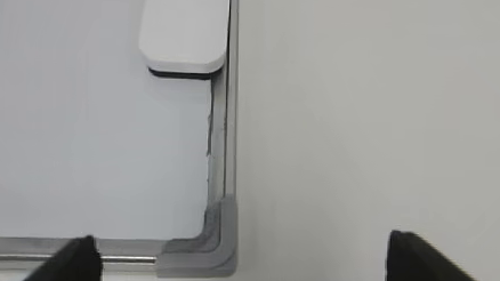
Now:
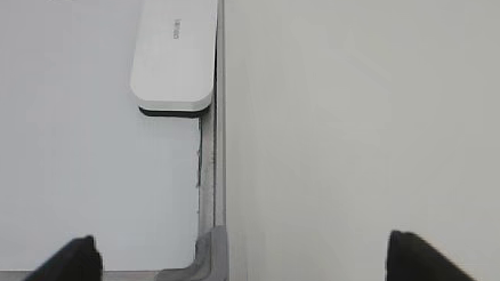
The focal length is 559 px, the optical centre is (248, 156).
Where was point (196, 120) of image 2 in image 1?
[208, 82]
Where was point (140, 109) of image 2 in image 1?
[150, 69]
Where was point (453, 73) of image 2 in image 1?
[482, 37]
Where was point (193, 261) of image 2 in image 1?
[202, 231]
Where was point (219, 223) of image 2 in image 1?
[229, 192]
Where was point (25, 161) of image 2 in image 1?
[30, 122]
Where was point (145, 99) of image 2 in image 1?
[155, 60]
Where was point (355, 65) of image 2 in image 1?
[377, 26]
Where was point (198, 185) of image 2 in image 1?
[207, 153]
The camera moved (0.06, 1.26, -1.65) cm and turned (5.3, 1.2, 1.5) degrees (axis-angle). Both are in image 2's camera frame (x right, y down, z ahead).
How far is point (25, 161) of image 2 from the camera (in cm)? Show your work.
Same point in image 1: (30, 122)
Lens distortion: small
With the camera's turn undone = (30, 122) rotated by (-5.3, -1.2, -1.5) degrees = (16, 180)
Shift in y = 180 - 161 = 19 px
Pixels from centre = 180 - 156 = 24 px
Depth = (focal length * move down - pixels from centre * move ahead) / shift = (559 * 1.26 - 24 * (-1.65)) / 19 = (704.34 - (-39.6)) / 19 = 743.94 / 19 = 39.2 cm
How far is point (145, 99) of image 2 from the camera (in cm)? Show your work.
Same point in image 1: (155, 60)
Lens distortion: small
With the camera's turn undone = (155, 60) rotated by (-5.3, -1.2, -1.5) degrees = (142, 115)
Shift in y = 115 - 99 = 16 px
Pixels from centre = 115 - 156 = -41 px
Depth = (focal length * move down - pixels from centre * move ahead) / shift = (559 * 1.26 - (-41) * (-1.65)) / 16 = (704.34 - 67.65) / 16 = 636.69 / 16 = 39.8 cm
